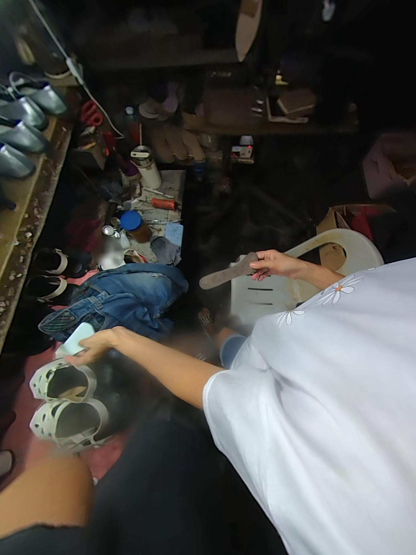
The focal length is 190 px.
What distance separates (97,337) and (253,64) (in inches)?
47.11

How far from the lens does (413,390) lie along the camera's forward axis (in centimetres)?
8.6

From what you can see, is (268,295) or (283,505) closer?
(283,505)

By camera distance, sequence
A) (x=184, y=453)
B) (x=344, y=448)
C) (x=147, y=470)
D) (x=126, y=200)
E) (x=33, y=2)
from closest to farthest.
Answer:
(x=344, y=448)
(x=147, y=470)
(x=184, y=453)
(x=33, y=2)
(x=126, y=200)

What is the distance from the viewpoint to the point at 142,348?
360mm

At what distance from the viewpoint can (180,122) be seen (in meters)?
0.955

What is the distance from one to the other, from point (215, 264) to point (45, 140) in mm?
1145

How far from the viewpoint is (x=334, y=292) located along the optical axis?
24.1cm

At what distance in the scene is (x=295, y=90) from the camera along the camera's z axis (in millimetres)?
708

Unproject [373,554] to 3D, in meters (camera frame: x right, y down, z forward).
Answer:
(0.057, 0.095, 0.064)

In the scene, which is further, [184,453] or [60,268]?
[60,268]

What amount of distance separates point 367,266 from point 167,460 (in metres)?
0.818

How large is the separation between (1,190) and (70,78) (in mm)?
440

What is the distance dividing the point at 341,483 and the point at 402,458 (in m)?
0.026

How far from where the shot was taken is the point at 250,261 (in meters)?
0.465

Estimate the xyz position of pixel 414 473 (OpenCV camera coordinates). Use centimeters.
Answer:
(7.4, 7.0, 6.6)

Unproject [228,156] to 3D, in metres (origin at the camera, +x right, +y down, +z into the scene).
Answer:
(0.107, -0.624, 0.953)

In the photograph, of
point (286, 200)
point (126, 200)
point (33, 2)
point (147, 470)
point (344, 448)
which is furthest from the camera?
point (286, 200)

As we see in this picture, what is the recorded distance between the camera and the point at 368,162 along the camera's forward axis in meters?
0.944

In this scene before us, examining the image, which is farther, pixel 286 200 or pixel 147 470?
pixel 286 200

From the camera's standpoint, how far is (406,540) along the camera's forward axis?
6.0 cm

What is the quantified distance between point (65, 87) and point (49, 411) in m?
1.010

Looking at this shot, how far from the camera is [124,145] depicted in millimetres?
872
